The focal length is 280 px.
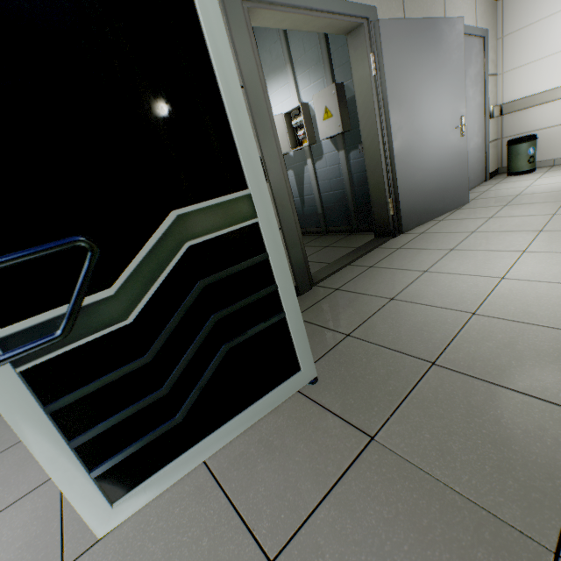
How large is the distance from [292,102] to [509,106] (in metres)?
3.78

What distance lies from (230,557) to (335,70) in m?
4.12

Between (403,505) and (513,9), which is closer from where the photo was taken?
(403,505)

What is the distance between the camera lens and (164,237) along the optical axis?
0.94m

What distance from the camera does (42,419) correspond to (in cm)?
82

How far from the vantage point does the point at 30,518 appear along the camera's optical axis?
112 cm

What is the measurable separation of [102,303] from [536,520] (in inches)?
52.7

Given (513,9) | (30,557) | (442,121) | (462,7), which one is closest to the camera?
(30,557)

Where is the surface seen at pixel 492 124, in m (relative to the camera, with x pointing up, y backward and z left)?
(2.66, -4.80, -3.62)

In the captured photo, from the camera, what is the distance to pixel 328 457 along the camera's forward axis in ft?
3.38

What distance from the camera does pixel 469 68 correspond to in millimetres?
3980

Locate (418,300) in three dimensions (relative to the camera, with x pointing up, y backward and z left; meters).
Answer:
(-0.13, -1.87, -0.92)

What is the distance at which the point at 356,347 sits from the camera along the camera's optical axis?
5.17 feet

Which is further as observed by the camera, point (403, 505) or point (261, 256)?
point (261, 256)

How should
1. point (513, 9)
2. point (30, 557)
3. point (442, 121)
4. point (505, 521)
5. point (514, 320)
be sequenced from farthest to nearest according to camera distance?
point (513, 9), point (442, 121), point (514, 320), point (30, 557), point (505, 521)

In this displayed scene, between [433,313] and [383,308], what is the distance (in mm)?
300

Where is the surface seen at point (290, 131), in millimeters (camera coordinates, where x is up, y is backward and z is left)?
(2110, -3984, -143)

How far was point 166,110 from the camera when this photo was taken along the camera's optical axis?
2.95 ft

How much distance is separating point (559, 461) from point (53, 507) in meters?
1.81

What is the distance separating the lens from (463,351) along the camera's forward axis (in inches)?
52.6

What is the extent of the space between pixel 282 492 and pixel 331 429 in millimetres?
294

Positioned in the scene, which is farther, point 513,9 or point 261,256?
point 513,9

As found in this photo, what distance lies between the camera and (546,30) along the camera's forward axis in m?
4.11
